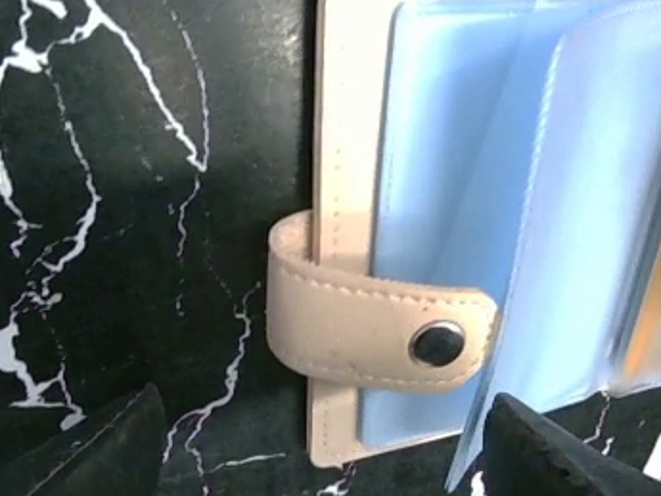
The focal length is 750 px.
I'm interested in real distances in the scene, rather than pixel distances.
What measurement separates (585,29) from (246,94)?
6.1 cm

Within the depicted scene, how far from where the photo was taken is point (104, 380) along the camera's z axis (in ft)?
0.462

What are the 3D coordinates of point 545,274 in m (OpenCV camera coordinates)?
(0.045, 0.006, 0.159)

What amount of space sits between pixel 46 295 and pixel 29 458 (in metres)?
0.035

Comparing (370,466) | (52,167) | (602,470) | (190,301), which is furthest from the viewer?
(370,466)

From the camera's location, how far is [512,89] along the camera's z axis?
0.137 metres

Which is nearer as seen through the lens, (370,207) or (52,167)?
(52,167)

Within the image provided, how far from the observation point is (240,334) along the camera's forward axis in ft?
0.485

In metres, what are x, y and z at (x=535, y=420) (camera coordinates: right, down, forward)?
(0.034, 0.028, 0.121)

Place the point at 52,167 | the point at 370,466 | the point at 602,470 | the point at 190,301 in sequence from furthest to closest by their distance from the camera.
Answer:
the point at 370,466 > the point at 190,301 > the point at 52,167 > the point at 602,470

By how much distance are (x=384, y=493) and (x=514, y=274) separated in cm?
7.0

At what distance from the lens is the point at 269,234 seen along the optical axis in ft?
0.459

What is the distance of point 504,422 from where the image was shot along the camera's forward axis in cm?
12.7

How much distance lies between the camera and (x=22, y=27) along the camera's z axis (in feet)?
0.360

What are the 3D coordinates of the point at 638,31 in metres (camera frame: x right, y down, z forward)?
(0.057, -0.040, 0.141)

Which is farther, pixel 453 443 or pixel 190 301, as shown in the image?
pixel 453 443

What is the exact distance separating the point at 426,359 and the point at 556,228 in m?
0.046

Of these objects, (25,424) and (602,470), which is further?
(25,424)

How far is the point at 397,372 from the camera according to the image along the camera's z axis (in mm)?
130

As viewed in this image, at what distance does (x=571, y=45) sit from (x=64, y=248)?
3.75 inches

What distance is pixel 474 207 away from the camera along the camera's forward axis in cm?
14.6

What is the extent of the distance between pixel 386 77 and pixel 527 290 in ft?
0.183

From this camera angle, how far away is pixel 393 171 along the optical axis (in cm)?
14.0
